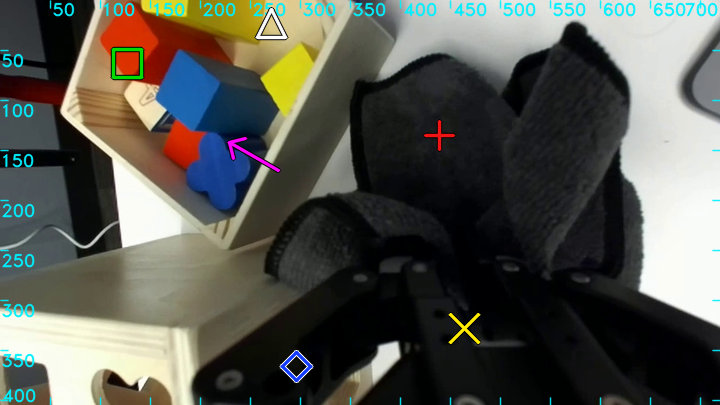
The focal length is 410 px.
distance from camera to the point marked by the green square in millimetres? approx. 216 millimetres
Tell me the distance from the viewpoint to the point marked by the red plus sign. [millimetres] approx. 198 millimetres
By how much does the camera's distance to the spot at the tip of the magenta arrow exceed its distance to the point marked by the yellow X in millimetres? approx. 137 millimetres
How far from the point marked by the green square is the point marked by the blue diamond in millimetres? approx. 199 millimetres
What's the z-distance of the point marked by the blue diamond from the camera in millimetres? approx. 89 millimetres
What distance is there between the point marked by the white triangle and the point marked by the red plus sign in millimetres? approx. 129 millimetres
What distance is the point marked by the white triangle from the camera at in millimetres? approx. 248 millimetres
